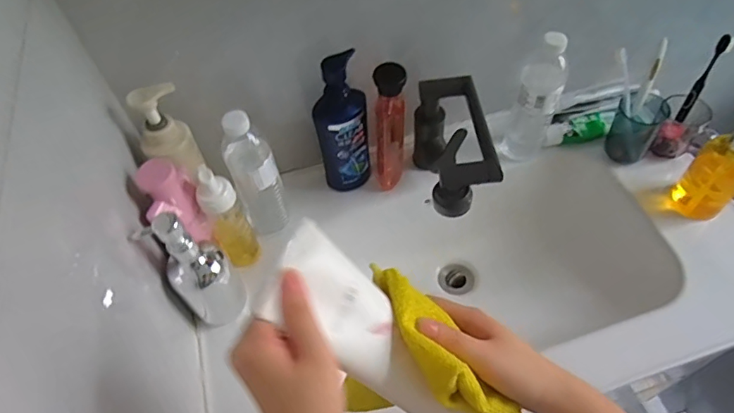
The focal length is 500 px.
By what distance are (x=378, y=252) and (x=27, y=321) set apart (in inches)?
22.66

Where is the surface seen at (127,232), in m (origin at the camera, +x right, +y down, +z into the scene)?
(-0.262, 0.028, 0.548)

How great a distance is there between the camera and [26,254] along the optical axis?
34.3 centimetres

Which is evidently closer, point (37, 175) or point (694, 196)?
point (37, 175)

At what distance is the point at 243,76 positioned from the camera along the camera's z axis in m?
0.718

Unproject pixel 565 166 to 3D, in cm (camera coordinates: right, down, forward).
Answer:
(31.5, -6.3, 79.5)

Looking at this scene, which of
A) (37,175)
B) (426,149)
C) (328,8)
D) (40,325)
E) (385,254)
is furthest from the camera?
(385,254)

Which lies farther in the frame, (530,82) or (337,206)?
(337,206)

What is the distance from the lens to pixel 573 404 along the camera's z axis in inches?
13.98

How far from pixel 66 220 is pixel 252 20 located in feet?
1.262

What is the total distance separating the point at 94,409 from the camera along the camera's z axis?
369 mm

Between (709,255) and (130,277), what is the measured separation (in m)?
0.746

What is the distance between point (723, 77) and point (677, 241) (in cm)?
46.8

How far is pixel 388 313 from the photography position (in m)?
0.366

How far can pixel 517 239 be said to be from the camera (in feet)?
2.708

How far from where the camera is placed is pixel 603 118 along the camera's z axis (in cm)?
82.6

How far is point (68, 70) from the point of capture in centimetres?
50.9

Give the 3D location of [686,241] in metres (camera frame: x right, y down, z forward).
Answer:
(0.453, 0.049, 0.711)

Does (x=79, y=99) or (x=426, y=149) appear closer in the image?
(x=79, y=99)

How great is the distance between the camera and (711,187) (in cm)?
71.8

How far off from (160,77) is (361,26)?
0.927 ft

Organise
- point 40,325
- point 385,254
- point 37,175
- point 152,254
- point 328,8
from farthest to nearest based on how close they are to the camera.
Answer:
point 385,254 > point 328,8 > point 152,254 > point 37,175 > point 40,325

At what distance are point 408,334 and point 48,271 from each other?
0.266 m
